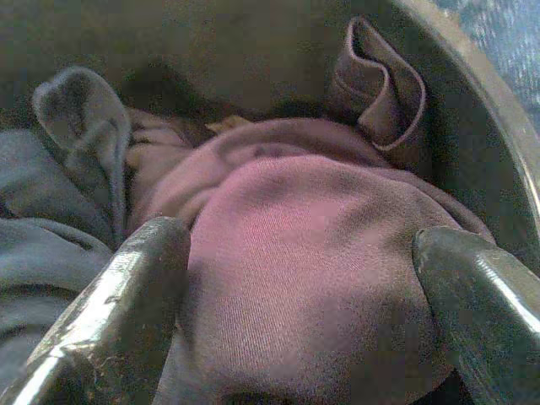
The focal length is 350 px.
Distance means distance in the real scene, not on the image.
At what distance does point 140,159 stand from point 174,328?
0.115 metres

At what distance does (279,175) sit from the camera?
0.346 feet

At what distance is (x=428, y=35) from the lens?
134 millimetres

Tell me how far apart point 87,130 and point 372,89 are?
0.488ft

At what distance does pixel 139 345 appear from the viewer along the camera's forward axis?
0.065 meters

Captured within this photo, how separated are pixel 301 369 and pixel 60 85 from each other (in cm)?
17.5

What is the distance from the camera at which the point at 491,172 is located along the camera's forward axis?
0.434ft

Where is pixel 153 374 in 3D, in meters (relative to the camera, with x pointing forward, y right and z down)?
(0.071, -0.025, 0.036)

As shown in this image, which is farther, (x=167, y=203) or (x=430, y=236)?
(x=167, y=203)

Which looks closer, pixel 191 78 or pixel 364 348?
pixel 364 348

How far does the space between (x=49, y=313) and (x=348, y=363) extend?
9.7cm

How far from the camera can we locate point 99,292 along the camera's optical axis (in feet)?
0.208

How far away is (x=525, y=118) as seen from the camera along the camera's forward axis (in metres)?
0.120

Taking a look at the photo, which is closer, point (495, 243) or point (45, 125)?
point (495, 243)

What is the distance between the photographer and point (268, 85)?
8.54 inches

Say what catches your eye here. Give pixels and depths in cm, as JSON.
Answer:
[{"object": "grey garment", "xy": [59, 170], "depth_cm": 16.8}, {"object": "maroon garment", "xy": [287, 219], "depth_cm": 10.1}]

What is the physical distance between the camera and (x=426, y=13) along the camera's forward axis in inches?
5.20

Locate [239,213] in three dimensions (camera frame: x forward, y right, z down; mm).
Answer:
(105, -10, 4)
